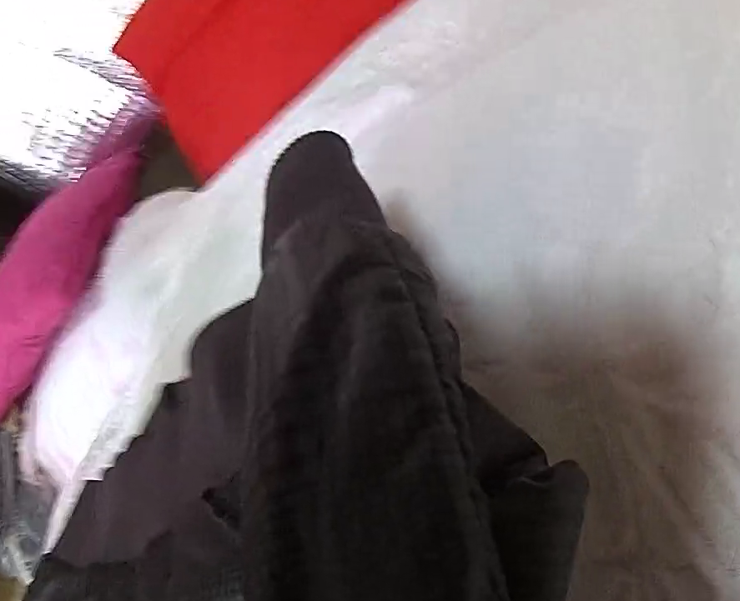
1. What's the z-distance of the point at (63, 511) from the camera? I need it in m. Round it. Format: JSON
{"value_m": 0.62}
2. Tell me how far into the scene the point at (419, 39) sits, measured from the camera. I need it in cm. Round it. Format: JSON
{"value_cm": 39}
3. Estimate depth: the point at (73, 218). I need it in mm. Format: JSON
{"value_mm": 627}
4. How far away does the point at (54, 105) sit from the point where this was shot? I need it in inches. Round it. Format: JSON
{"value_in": 31}
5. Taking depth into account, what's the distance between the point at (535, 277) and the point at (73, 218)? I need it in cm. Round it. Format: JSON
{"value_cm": 65}
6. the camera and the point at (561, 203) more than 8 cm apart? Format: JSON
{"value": true}
